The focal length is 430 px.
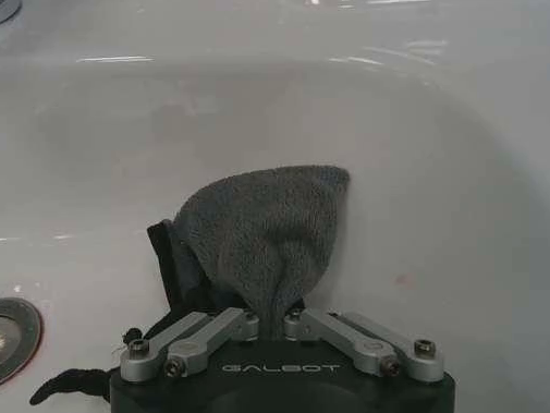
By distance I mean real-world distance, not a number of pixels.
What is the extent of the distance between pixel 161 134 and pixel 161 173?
2.5 cm

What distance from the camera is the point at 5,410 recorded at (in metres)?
0.224

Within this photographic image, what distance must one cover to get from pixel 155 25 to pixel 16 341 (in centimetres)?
20.3

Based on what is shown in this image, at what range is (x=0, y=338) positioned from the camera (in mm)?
244

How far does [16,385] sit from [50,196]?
0.115 metres

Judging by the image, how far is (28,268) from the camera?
0.264m

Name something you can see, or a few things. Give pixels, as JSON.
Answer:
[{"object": "bowl", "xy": [468, 159]}, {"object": "towel", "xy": [261, 229]}]

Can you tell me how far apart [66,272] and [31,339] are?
0.146ft

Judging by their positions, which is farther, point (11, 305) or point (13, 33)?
point (11, 305)

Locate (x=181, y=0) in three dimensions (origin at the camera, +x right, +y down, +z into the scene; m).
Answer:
(-0.050, -0.109, 0.217)

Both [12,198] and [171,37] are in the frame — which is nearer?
[171,37]

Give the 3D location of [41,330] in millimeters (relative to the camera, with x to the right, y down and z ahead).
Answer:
(-143, 76, 246)

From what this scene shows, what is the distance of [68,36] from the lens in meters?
0.210

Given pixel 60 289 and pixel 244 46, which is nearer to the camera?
pixel 244 46

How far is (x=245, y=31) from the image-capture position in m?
0.203

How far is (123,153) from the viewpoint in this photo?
24.7 centimetres

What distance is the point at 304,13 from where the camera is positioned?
210mm

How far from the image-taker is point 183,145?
24.5 centimetres
